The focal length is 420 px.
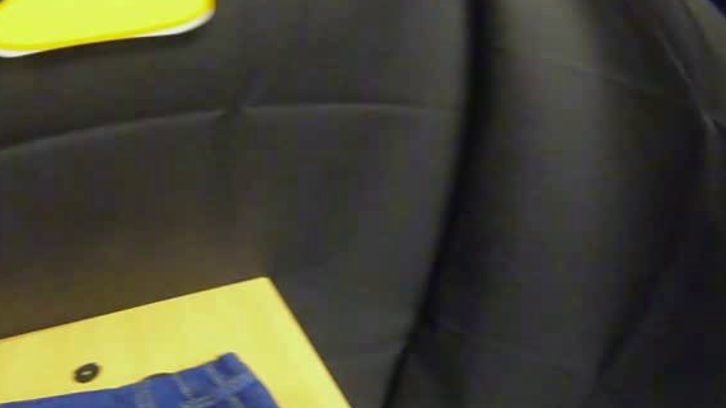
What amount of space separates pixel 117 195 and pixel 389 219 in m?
0.316

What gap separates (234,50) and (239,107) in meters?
0.057

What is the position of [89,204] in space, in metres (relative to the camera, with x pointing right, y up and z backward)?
(-0.208, 0.012, -0.267)

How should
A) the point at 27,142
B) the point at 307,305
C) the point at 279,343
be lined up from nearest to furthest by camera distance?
1. the point at 27,142
2. the point at 279,343
3. the point at 307,305

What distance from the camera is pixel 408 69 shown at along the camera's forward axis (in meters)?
0.421

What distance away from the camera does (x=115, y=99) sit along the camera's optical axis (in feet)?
0.820

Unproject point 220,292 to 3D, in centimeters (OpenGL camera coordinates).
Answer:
(-14.7, -10.3, -39.3)

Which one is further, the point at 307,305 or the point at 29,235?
the point at 307,305

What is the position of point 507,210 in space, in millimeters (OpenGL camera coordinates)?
(187, 2, -504)

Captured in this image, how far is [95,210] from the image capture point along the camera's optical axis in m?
0.273

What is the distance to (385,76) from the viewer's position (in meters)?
0.406

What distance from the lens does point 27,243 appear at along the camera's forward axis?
240mm

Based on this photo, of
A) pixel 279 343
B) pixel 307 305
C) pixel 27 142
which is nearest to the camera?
pixel 27 142

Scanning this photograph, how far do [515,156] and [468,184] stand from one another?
0.265ft

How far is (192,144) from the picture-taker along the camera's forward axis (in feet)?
1.006

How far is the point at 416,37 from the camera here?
41.0 centimetres

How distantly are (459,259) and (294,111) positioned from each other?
336 mm

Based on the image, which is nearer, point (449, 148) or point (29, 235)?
point (29, 235)

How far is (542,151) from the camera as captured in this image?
0.467 meters

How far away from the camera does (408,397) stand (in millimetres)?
640

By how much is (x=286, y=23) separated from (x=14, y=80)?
215 mm

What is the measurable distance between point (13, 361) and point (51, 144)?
0.811 feet

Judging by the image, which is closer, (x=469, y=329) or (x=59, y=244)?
(x=59, y=244)
